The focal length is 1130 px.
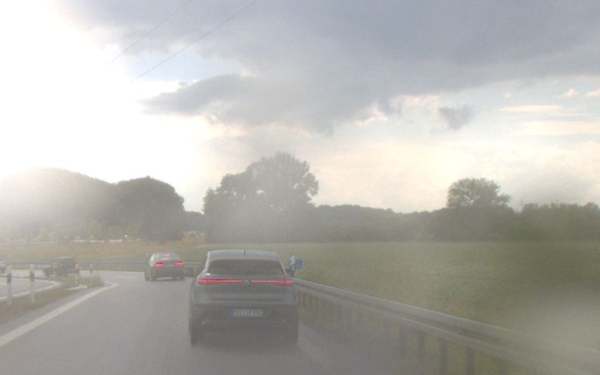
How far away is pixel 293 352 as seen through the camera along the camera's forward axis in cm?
1724

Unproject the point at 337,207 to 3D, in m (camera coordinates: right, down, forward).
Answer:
(1.32, 0.67, 40.10)

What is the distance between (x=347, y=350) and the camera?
17.4 metres

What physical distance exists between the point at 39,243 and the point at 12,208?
3.94 feet

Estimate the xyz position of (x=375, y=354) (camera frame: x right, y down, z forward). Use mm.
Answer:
(1152, 2419, 17250)

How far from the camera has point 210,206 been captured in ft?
56.9

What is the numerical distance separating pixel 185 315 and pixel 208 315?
1.16 ft

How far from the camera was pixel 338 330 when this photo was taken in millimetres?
21047

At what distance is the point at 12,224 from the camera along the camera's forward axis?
1249 inches

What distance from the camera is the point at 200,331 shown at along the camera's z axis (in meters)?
17.2

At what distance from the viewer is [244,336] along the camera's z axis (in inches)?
676

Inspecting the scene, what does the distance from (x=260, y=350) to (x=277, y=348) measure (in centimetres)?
28

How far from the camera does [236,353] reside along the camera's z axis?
56.0 feet

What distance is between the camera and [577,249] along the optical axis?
768 centimetres

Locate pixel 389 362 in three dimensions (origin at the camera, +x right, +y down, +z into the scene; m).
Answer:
(1.23, 2.30, 15.67)

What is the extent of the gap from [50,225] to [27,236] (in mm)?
770
